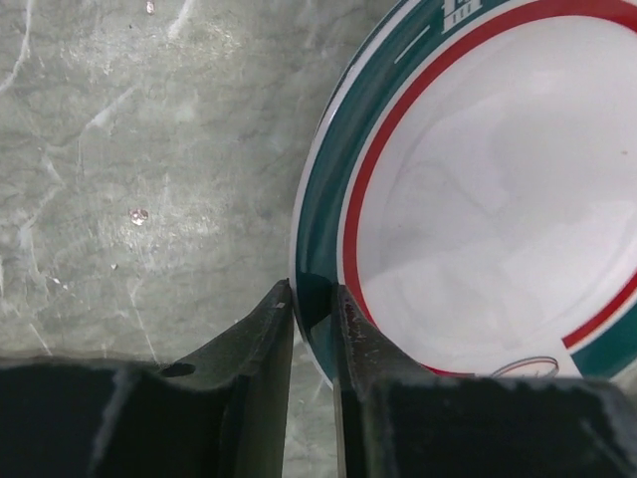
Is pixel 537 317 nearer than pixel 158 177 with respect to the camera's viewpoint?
No

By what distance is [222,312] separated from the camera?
0.669 ft

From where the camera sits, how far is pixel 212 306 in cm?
20.2

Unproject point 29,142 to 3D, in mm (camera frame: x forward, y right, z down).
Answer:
(164, -109, -36)

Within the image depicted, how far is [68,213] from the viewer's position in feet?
0.580

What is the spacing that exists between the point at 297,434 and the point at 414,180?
163 mm

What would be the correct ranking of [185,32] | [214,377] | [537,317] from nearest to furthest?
[214,377], [185,32], [537,317]

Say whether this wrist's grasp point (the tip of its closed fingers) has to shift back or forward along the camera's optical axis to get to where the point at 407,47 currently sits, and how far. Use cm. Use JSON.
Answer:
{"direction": "back", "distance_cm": 2.1}

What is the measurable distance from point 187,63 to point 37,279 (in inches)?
4.51

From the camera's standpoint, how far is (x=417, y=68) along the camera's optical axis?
13.5 cm

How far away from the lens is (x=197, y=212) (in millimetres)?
181

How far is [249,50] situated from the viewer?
0.512 feet

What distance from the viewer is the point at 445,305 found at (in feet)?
0.616

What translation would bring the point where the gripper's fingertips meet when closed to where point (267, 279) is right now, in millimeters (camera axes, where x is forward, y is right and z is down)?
(49, -22, 0)

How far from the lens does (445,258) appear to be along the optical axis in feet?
0.595

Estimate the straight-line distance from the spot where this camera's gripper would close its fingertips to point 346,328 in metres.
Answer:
0.051

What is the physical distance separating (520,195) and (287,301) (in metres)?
0.113

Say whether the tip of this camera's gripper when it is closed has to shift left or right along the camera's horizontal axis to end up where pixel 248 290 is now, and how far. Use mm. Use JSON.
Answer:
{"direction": "left", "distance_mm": 31}

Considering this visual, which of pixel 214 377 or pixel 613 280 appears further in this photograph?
pixel 613 280

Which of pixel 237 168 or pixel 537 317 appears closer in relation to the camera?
pixel 237 168

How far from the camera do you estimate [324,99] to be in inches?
6.51

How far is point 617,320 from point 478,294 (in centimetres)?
7.2

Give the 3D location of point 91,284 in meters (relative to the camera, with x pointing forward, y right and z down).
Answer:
(0.192, -0.100, 0.020)

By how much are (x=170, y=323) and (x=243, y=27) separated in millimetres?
133

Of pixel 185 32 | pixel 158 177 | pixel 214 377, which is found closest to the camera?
pixel 214 377

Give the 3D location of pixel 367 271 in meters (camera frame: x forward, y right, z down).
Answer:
(0.169, 0.020, 0.013)

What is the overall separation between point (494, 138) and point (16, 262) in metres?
0.202
